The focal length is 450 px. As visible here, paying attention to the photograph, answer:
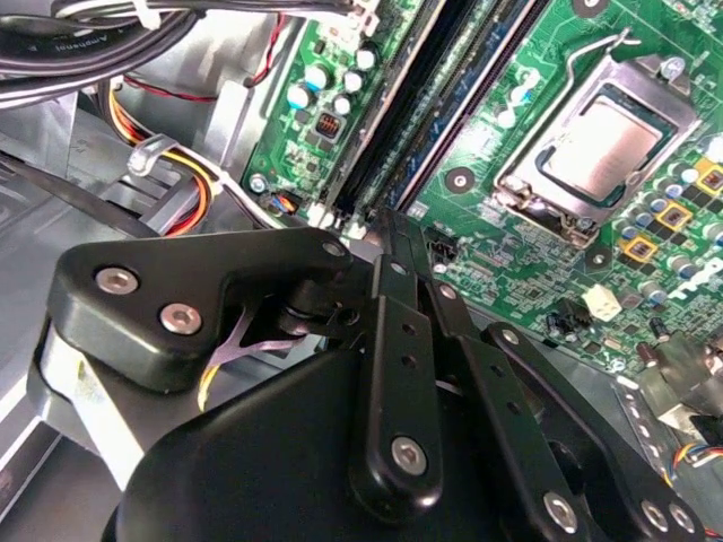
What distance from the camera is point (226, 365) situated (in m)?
0.26

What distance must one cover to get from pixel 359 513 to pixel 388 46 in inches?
5.70

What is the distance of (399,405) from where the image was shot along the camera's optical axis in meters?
0.07

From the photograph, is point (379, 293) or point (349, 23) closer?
point (379, 293)

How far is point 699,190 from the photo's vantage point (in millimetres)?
179

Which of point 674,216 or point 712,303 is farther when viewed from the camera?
point 712,303

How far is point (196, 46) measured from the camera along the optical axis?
0.18 metres

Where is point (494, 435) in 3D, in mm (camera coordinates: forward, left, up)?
(78, -24, -30)

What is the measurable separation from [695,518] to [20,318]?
0.15m

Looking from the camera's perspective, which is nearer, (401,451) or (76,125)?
(401,451)

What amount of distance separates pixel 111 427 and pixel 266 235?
55 mm

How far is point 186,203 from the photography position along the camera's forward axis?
169mm

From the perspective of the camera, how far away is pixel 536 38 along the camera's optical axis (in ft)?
0.51

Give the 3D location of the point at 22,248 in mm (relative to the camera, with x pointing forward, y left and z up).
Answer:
(121, 92, 5)

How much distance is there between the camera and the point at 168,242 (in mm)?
91

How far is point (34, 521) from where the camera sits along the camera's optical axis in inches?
6.36

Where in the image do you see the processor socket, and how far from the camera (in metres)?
[599, 148], 0.168 metres

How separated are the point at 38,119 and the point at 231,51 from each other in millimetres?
75
